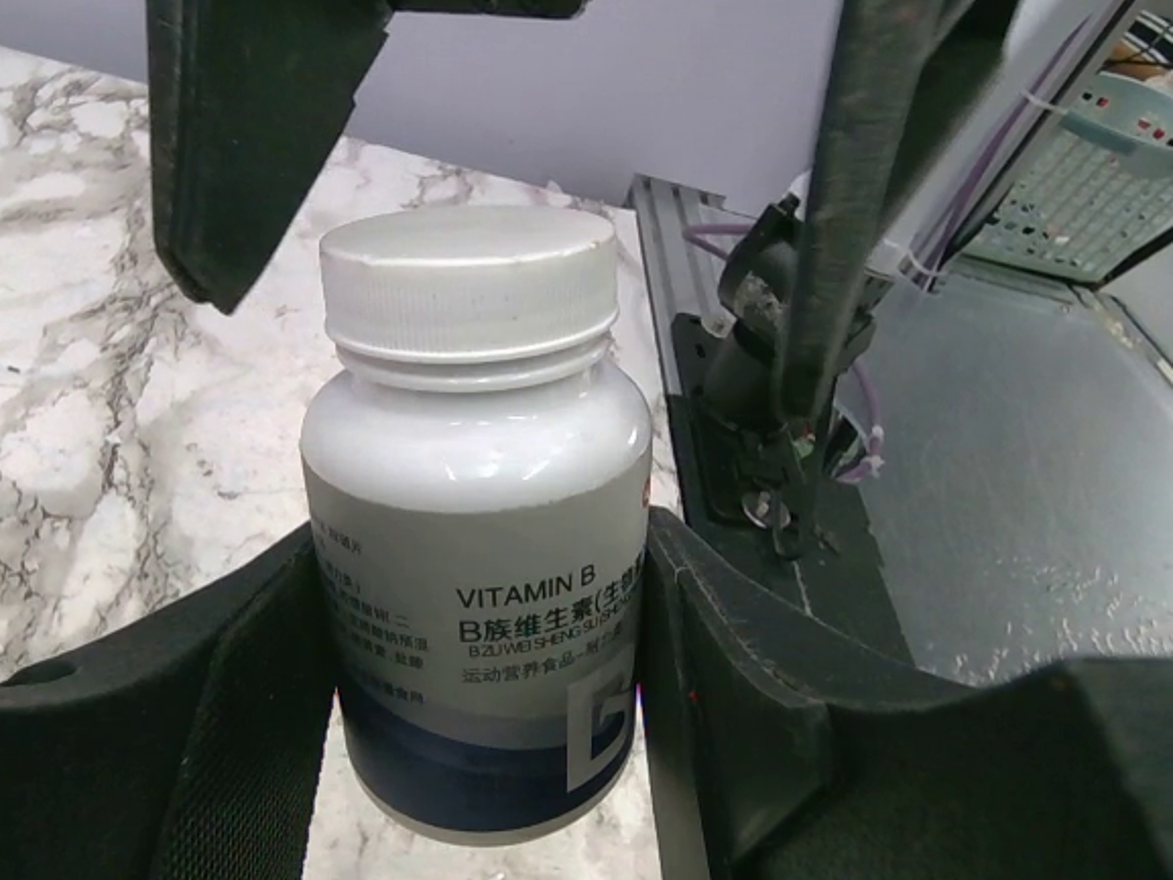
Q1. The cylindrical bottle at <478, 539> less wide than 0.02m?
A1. nope

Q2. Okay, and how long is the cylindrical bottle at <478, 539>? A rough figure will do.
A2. 0.09m

